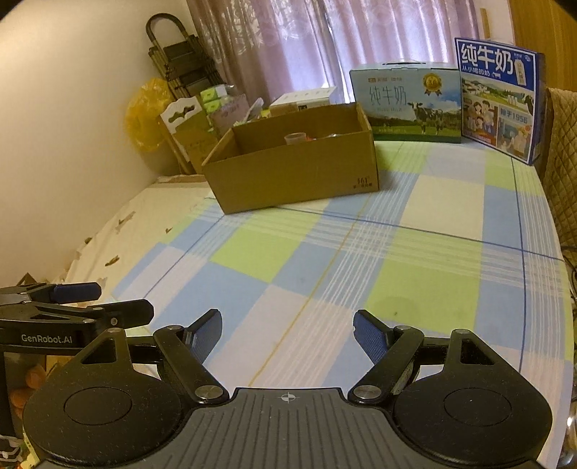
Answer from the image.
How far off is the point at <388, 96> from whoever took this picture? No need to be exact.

around 537 millimeters

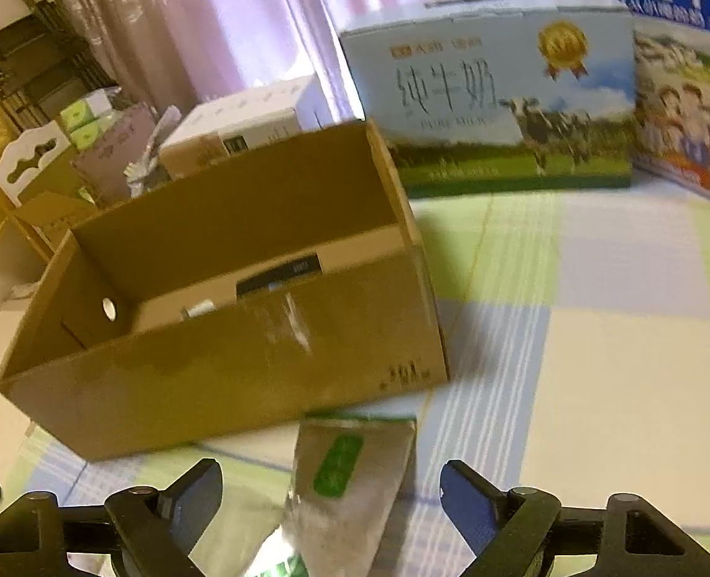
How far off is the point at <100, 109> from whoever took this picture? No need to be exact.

around 1178 millimeters

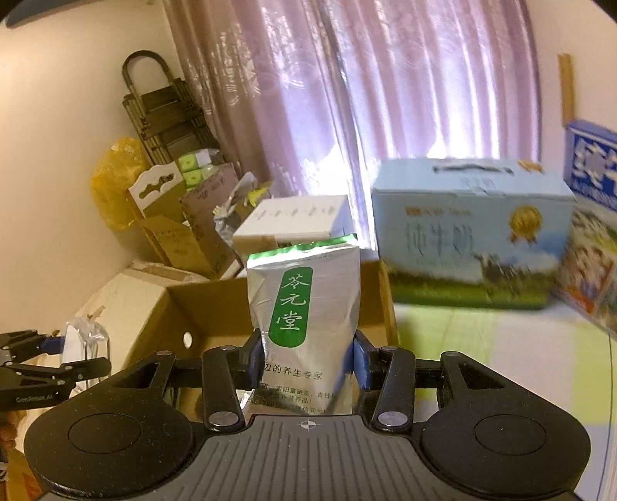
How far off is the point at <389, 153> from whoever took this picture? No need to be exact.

around 1219 millimeters

